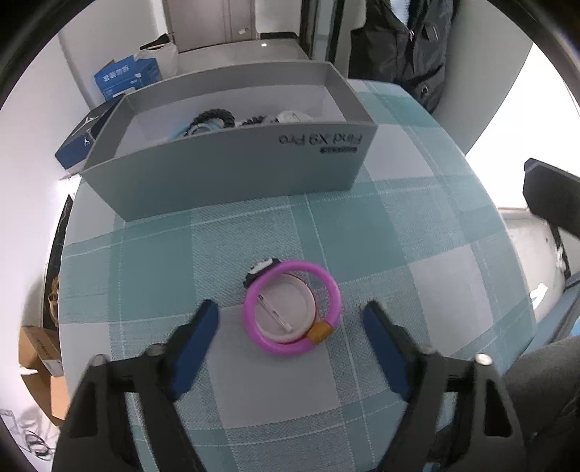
Which is farther from the spot the photo was taken from, pixel column 368, row 277 or pixel column 244, row 151? Use a full sentence.
Answer:
Between pixel column 368, row 277 and pixel column 244, row 151, the object deeper in the scene is pixel column 368, row 277.
depth from camera for pixel column 207, row 180
Use a full sentence.
Answer:
The camera sees pixel column 207, row 180 at a depth of 4.9 inches.
What distance separates pixel column 190, row 70 from the camera? Use a full sentence.
Answer:
The camera sees pixel column 190, row 70 at a depth of 43.8 inches.
Pixel column 207, row 180 from pixel column 368, row 277, distance? Use a full sentence.
Answer:
The Euclidean distance from pixel column 207, row 180 to pixel column 368, row 277 measures 4.6 inches.
How far would I have to move to get from pixel column 244, row 151 to pixel column 249, row 119 in a straight line? Reply in plain English.
Answer:
Straight-line distance, pixel column 244, row 151 to pixel column 249, row 119: 3.7 inches.
depth from camera for pixel column 249, row 119
Use a full sentence.
Answer:
The picture puts pixel column 249, row 119 at a depth of 7.0 inches.
Distance, pixel column 160, row 320 to pixel column 166, row 165? Reply in plain English.
Answer:
Straight-line distance, pixel column 160, row 320 to pixel column 166, row 165: 3.6 inches.
In this photo, does pixel column 166, row 165 lie less than 2 inches from the point the shot was taken from? True or false?
Answer:
False.
